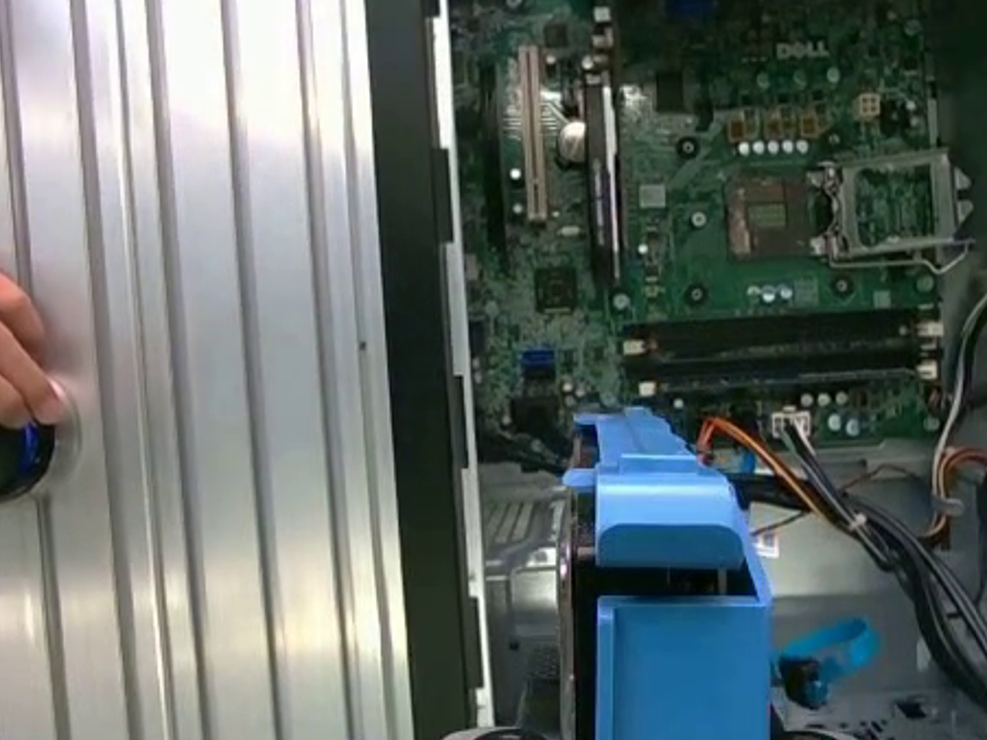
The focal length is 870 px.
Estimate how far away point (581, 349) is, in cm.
44.4
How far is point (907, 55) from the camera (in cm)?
44.2
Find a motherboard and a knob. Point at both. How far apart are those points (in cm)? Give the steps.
Motherboard: at (714, 204), depth ≈ 44.5 cm
Knob: at (9, 467), depth ≈ 42.9 cm
Difference across the image ≈ 37.7 cm
Depth difference = 44.5 - 42.9 = 1.6 cm
Distance = √(difference across the image² + depth difference²) = √(37.7² + 1.6²) = 37.7 cm
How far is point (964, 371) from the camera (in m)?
0.446
